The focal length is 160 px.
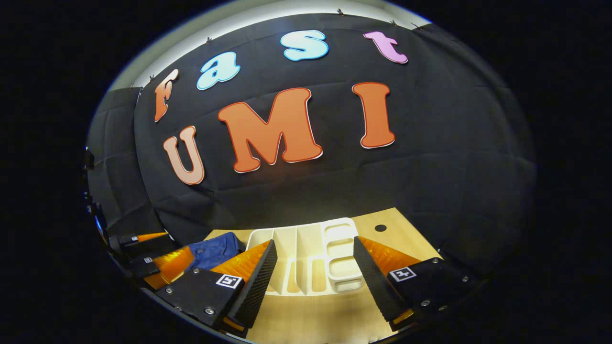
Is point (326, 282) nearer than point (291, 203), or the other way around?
point (326, 282)

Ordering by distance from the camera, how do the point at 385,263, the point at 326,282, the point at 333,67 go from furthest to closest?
the point at 333,67
the point at 326,282
the point at 385,263

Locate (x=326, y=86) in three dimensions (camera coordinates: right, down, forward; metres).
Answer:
(0.076, -0.387, 0.490)

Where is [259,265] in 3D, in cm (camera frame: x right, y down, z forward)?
(-3.6, 7.9, 9.6)

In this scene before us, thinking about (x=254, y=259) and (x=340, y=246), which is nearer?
(x=254, y=259)

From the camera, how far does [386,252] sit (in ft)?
0.33

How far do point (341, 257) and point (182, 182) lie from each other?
0.80 metres

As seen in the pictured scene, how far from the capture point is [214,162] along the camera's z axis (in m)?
0.57

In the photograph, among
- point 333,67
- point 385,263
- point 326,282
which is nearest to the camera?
point 385,263

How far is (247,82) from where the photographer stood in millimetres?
460

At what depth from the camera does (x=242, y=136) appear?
1.737ft

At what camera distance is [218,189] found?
0.63 metres

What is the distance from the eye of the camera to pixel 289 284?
1.288ft

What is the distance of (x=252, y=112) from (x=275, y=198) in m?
0.41

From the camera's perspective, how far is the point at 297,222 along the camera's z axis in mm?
705

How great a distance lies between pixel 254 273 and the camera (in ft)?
0.28

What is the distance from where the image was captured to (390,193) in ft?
2.18

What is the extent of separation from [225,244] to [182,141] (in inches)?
21.67

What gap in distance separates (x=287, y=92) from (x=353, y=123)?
28.7cm

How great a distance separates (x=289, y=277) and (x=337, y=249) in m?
0.23

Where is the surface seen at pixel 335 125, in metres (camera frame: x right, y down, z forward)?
(0.112, -0.218, 0.545)

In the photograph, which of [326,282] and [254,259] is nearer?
[254,259]

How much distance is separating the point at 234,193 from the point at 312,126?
0.47m
